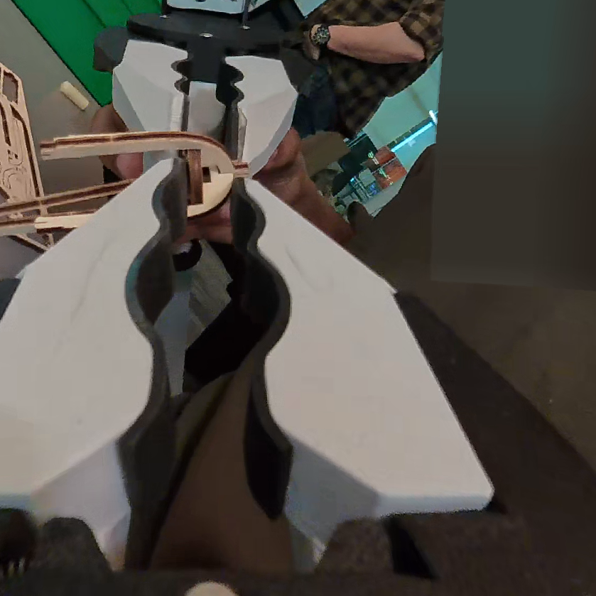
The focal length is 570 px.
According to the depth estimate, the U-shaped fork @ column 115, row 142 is 14.5cm from the camera.
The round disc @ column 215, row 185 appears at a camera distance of 14.8cm.
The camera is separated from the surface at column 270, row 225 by 11.0cm.
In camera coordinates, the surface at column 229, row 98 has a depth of 19.2cm.
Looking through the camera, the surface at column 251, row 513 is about 23.8cm away.
